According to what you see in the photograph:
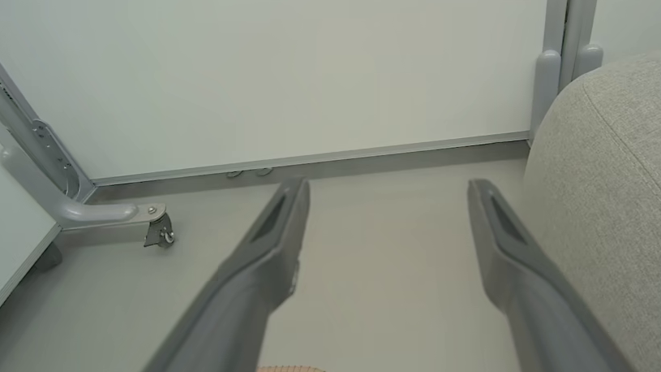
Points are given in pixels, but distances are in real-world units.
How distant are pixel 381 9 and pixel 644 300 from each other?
571 mm

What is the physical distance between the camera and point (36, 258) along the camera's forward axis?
2.774ft

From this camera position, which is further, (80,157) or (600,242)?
(80,157)

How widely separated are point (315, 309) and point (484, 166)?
46.4 centimetres

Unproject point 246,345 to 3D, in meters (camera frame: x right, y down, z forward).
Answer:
(-0.015, 0.029, 0.074)

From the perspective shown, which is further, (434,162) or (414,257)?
(434,162)

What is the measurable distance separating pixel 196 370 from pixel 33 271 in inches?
42.68

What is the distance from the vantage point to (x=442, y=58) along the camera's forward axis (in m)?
0.699

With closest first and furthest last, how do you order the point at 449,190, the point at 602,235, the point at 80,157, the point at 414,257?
the point at 602,235, the point at 414,257, the point at 449,190, the point at 80,157

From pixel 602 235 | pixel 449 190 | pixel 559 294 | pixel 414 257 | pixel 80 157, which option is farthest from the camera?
pixel 80 157

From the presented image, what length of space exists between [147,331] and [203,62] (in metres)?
0.494

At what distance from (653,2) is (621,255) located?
1.856 ft

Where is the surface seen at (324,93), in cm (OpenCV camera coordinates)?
(-1.1, -17.9, 77.9)

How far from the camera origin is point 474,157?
0.864 metres

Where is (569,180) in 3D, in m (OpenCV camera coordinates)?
(0.226, -0.005, 0.356)

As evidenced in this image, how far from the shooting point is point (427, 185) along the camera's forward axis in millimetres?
831

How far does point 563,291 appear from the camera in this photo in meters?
0.068

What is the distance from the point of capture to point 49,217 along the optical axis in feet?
2.895

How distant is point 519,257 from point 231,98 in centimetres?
79.7

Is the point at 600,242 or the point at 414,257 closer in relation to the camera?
the point at 600,242

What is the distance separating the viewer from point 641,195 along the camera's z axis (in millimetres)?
273

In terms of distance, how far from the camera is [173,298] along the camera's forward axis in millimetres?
776

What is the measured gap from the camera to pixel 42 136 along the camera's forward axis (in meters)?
0.929
